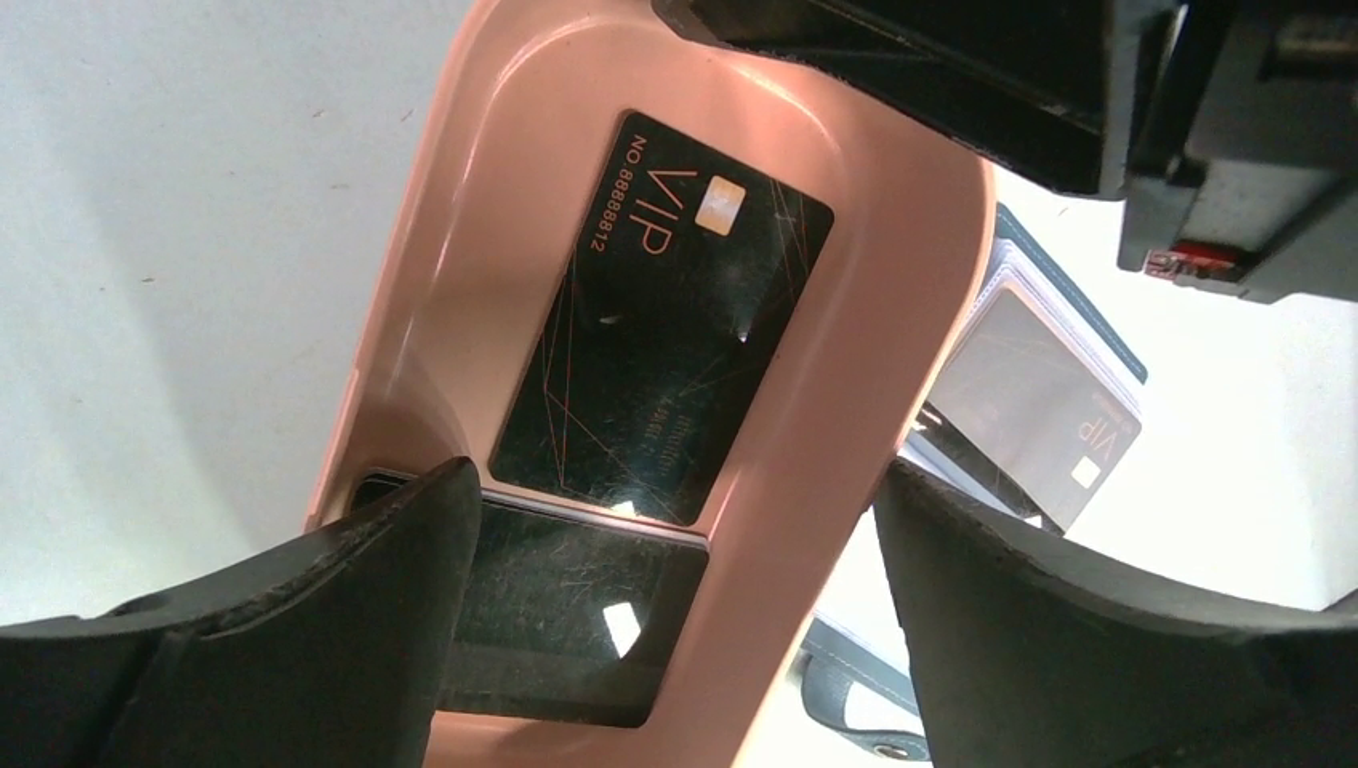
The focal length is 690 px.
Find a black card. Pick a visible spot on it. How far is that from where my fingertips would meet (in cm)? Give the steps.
Where the fingertips would meet: at (675, 469), depth ≈ 14.9 cm
Black card: at (700, 244), depth ≈ 14.9 cm
Forward = object depth - fingertip depth = 14.9 - 14.9 = 0.0 cm
Right of the fingertips ≈ 0.5 cm
Down from the fingertips ≈ -4.9 cm
Distance = √(forward² + right² + down²) = √(0.0² + 0.5² + (-4.9)²) = 4.9 cm
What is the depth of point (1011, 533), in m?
0.097
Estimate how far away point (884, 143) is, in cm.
14.4
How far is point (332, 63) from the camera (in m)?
0.158
